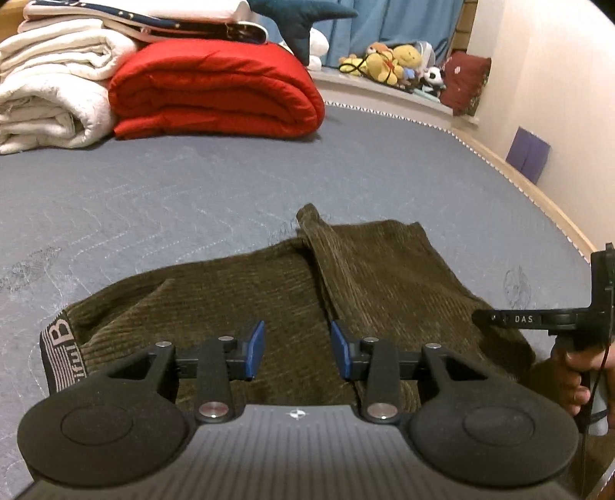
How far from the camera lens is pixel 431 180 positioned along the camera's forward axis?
2.218 ft

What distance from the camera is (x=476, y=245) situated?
18.92 inches

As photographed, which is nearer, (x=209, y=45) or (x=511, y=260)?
(x=511, y=260)

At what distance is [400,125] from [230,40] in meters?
0.784

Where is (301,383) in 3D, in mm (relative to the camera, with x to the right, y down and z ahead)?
(1, 103, 219)

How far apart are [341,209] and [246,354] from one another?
1.368 feet

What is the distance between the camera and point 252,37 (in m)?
0.614

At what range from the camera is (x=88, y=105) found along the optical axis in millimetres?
502

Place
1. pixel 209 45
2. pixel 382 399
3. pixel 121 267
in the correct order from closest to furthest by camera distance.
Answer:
pixel 382 399
pixel 121 267
pixel 209 45

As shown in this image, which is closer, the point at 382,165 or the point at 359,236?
the point at 359,236

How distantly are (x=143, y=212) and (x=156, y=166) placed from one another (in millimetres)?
173

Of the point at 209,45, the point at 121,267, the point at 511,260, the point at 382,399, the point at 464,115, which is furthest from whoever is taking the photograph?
the point at 464,115

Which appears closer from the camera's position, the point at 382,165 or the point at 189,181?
the point at 189,181

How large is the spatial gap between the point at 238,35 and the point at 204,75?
0.639ft

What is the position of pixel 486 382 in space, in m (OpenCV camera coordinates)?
(0.052, 0.035, 0.064)

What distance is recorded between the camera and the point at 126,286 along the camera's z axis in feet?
0.871

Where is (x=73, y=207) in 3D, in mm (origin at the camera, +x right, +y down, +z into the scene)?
(-401, -88, 387)

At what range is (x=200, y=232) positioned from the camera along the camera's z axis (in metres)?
0.391

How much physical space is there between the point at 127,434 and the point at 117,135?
31.68 inches

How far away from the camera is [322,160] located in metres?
0.644

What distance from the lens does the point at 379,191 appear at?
0.566 meters

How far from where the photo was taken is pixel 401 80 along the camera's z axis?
1198mm

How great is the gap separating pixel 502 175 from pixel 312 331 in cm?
111.0
